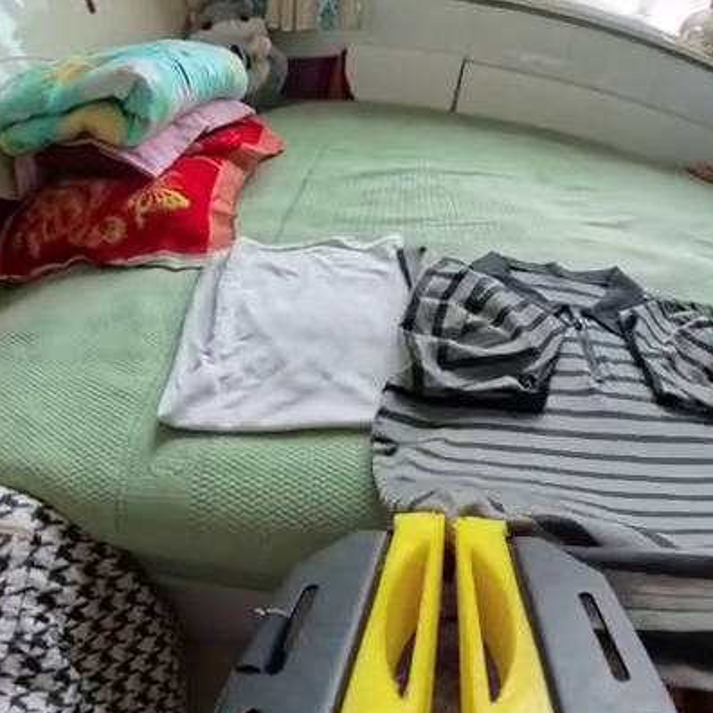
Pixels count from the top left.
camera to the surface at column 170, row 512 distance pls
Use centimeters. Approx. 51.7 cm.
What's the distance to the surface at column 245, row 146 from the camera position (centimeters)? Approx. 112.7 cm.
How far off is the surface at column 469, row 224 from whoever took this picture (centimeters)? Approx. 101.8 cm.
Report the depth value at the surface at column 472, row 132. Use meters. Approx. 1.681 m.
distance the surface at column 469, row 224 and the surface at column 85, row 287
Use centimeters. Approx. 70.7 cm.
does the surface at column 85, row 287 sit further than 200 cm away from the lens No.
